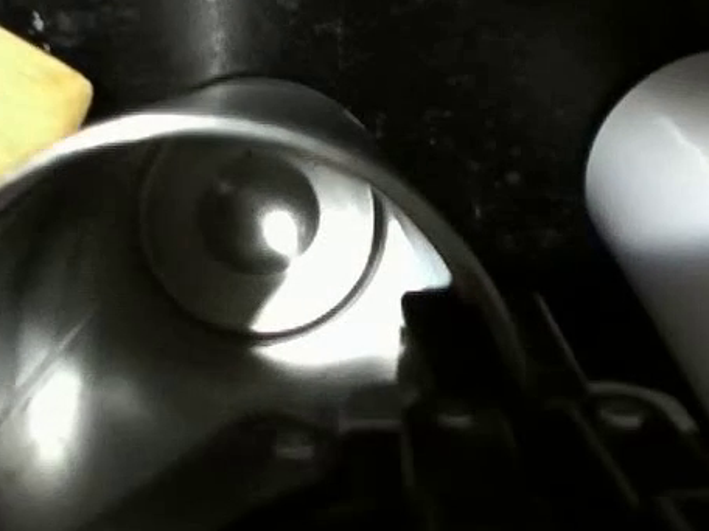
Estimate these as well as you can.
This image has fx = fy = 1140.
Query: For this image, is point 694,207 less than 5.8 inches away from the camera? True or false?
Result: False
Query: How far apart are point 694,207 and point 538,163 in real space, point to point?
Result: Roughly 2.7 inches
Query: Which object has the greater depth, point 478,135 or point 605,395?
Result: Point 478,135
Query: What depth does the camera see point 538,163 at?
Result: Roughly 12.9 inches
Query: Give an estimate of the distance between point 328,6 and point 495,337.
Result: Roughly 6.7 inches
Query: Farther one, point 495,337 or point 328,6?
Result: Point 328,6
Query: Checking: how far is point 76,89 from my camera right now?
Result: Roughly 11.1 inches
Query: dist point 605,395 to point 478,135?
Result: Roughly 7.6 inches
